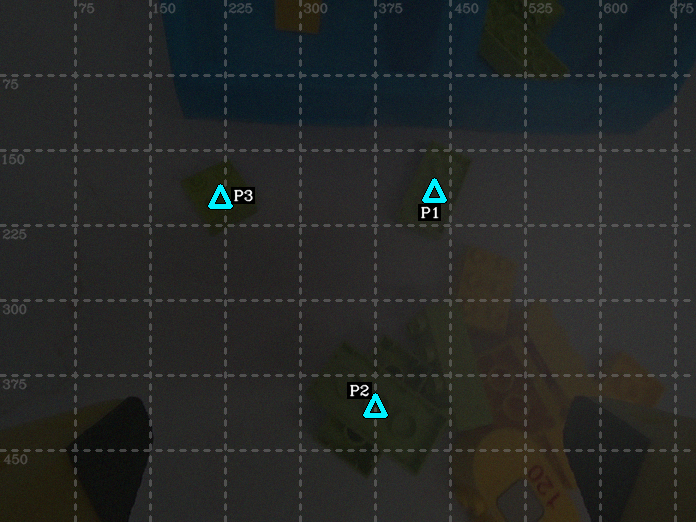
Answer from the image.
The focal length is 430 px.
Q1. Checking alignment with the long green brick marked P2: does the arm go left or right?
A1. For the long green brick marked P2, it's right.

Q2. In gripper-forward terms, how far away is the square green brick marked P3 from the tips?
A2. Roughly 0.167 m.

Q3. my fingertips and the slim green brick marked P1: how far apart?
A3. About 0.211 m from the slim green brick marked P1.

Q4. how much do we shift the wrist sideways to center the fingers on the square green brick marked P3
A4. It comes to 0.076 m left.

